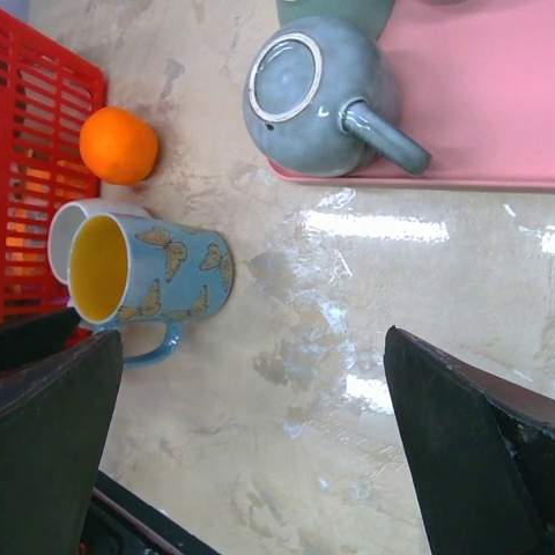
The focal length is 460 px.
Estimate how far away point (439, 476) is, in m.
0.104
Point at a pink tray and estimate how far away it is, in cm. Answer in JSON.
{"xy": [507, 80], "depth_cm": 27.3}
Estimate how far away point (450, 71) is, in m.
0.294
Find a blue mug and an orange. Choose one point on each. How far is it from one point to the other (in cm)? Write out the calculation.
Blue mug: pixel (139, 268), depth ~ 32.3 cm
Orange: pixel (119, 147), depth ~ 42.7 cm
Gap across the image ~ 12.6 cm
Depth gap = 42.7 - 32.3 = 10.4 cm
Distance = sqrt(gap across the image**2 + depth gap**2) = sqrt(12.6**2 + 10.4**2) = 16.3 cm
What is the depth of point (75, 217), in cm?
43.9
